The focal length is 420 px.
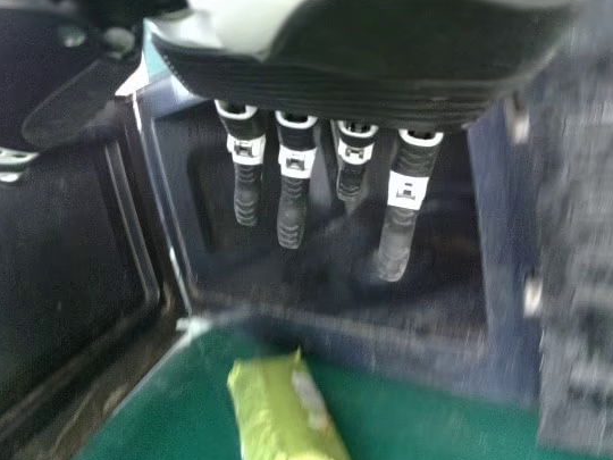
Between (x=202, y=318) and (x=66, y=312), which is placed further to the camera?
(x=202, y=318)

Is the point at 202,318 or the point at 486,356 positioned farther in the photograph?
the point at 202,318

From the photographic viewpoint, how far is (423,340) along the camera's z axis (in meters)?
0.261

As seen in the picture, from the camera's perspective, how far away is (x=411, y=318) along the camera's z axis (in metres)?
0.262

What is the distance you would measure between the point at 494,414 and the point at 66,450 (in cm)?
29.9

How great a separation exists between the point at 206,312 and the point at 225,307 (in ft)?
0.126

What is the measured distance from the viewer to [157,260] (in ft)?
1.264

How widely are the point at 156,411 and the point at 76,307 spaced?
0.103m

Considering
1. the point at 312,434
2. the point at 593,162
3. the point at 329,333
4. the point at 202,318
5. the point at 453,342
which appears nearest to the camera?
the point at 593,162

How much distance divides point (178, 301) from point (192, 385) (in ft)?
0.345

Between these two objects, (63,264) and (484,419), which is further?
(63,264)

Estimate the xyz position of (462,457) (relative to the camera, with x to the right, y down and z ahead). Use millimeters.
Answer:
(87, 132, 207)

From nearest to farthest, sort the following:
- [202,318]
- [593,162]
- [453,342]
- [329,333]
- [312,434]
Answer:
[593,162], [312,434], [453,342], [329,333], [202,318]

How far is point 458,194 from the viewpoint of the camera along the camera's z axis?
0.691 ft

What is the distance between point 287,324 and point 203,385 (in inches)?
3.39

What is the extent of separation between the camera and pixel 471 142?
0.194m

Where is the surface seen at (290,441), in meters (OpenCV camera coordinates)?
(-0.009, 0.103, 0.188)

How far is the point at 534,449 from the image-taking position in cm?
19.5

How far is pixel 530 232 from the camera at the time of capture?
19.0 centimetres

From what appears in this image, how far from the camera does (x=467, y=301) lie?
231 millimetres

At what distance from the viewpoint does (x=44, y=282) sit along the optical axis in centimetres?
27.5

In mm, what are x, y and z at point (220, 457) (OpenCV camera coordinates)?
(-56, 147, 242)

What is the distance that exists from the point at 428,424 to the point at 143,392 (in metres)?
0.228
